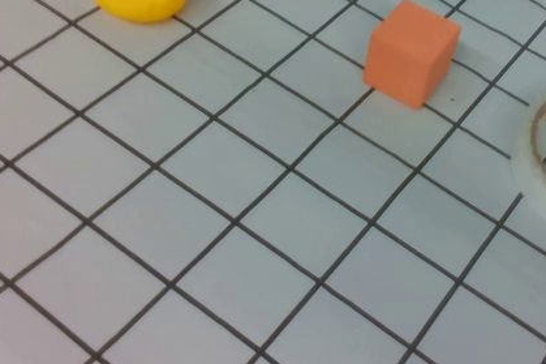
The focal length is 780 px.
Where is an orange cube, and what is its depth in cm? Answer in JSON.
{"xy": [411, 52], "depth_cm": 39.8}
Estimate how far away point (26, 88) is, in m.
0.39
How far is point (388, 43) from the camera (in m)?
0.40
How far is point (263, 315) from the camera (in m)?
0.34
